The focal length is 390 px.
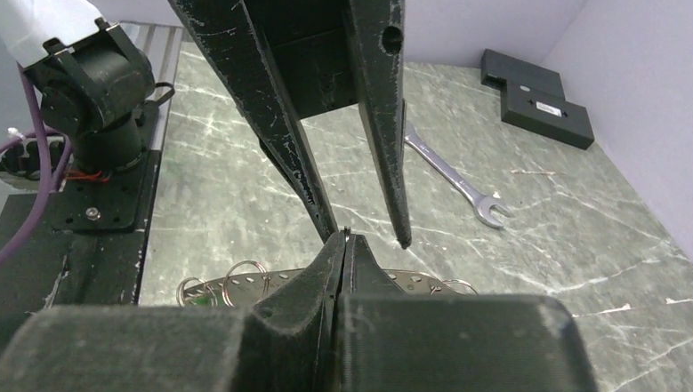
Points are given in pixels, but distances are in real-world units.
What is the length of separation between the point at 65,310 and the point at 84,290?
38.4cm

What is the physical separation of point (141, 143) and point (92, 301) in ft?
0.598

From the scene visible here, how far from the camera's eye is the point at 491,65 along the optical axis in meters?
0.727

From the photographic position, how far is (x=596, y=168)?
622mm

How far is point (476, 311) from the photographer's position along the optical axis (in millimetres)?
33

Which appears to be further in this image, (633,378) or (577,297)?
(577,297)

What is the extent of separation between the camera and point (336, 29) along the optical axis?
0.486 ft

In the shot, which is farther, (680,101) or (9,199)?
(680,101)

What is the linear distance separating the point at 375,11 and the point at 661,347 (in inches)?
20.56

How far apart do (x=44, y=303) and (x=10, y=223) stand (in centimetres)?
9.7

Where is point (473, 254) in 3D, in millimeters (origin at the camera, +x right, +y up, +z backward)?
(155, -71, -461)

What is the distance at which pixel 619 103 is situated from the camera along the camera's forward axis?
642 mm

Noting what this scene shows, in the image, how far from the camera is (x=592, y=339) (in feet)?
1.367

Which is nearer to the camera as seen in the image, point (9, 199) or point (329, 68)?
point (329, 68)

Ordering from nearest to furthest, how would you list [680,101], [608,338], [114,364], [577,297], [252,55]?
[114,364]
[252,55]
[608,338]
[577,297]
[680,101]

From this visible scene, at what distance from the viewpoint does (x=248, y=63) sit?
129mm

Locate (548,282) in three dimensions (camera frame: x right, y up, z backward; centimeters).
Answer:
(24.6, -10.5, -45.6)

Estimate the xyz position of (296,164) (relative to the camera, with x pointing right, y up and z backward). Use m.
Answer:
(-0.018, 0.012, -0.144)

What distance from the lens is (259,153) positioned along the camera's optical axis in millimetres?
500

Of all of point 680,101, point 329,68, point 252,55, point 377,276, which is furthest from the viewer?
point 680,101

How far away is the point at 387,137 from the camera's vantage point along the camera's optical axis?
0.142 m

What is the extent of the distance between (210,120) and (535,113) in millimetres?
523

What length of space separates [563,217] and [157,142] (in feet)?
1.803
